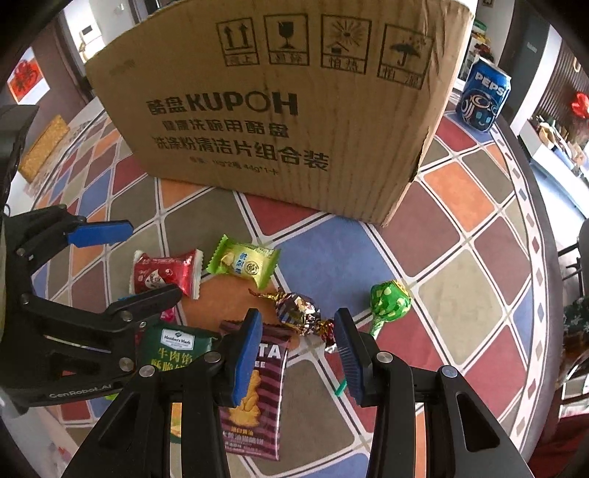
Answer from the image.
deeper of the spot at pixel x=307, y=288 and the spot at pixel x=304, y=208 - the spot at pixel x=304, y=208
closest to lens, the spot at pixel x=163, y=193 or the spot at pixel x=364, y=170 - the spot at pixel x=364, y=170
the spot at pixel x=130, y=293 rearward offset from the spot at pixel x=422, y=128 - 2.6 inches
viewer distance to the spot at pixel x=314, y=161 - 4.5 inches
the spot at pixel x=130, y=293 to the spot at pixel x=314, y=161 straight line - 6.3 inches
